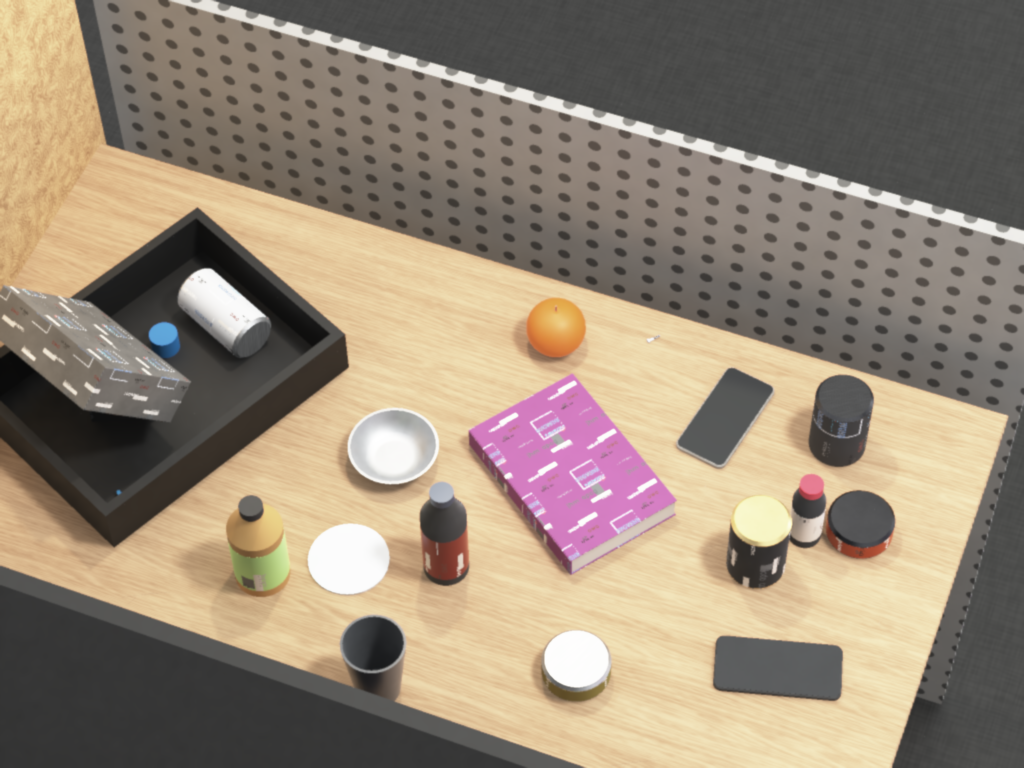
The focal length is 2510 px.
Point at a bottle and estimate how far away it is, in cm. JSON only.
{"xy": [444, 536], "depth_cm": 304.8}
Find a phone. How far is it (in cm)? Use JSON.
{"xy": [778, 668], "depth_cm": 306.2}
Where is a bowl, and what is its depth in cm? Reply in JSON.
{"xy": [393, 446], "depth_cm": 326.1}
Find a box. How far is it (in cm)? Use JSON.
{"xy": [89, 355], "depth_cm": 308.2}
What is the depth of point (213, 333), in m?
3.327
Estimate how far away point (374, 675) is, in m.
2.958
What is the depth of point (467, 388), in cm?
331.7
